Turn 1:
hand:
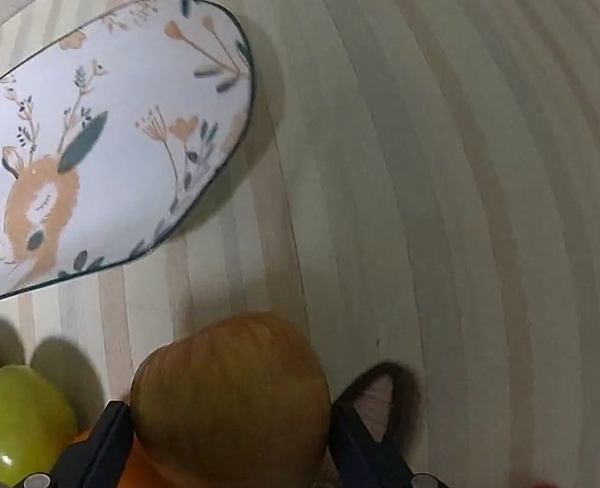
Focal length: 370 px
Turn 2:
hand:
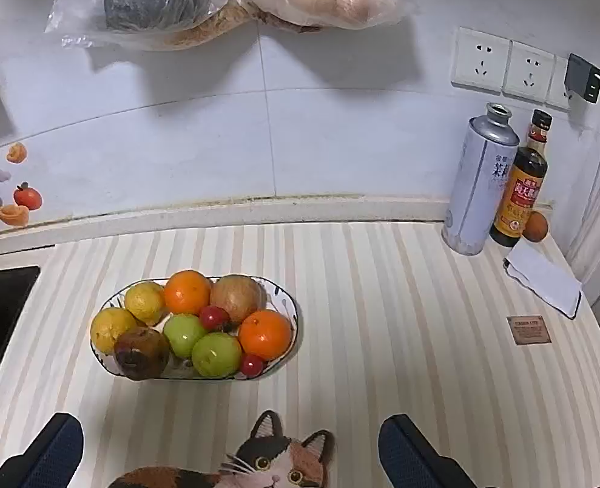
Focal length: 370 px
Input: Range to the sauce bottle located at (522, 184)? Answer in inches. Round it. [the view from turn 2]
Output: It's roughly 21 inches from the lens.
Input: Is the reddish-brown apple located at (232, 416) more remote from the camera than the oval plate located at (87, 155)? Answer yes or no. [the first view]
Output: No.
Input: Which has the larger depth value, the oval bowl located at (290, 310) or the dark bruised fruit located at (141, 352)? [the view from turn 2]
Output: The oval bowl lies farther out.
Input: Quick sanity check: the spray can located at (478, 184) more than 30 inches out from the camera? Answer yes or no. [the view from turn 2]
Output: No.
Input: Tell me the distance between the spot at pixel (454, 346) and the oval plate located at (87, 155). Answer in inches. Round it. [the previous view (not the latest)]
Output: approx 8 inches
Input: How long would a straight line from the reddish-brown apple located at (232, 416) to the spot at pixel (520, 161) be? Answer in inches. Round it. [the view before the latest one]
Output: Roughly 6 inches in a straight line.
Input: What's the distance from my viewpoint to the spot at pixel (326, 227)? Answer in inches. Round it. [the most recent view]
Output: Somewhere near 25 inches.
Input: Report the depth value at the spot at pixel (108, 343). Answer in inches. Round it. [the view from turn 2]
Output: Close to 16 inches.
